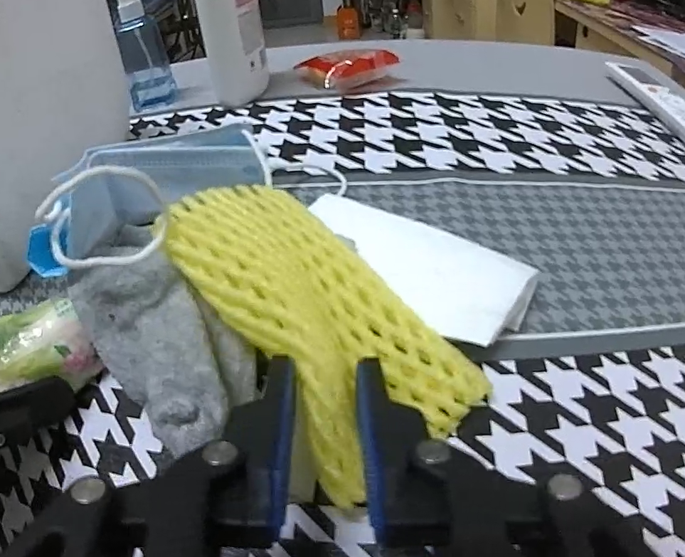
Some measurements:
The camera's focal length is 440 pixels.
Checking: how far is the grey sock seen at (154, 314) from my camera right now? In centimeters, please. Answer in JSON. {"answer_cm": 13.3}
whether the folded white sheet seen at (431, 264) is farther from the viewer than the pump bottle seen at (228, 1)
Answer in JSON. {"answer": false}
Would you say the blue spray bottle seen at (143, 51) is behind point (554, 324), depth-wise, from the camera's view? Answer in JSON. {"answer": true}
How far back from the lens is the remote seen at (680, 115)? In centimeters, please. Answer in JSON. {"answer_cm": 24.8}
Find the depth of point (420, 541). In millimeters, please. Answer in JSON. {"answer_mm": 68}
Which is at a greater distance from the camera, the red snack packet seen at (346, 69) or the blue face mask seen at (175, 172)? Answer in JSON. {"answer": "red snack packet"}
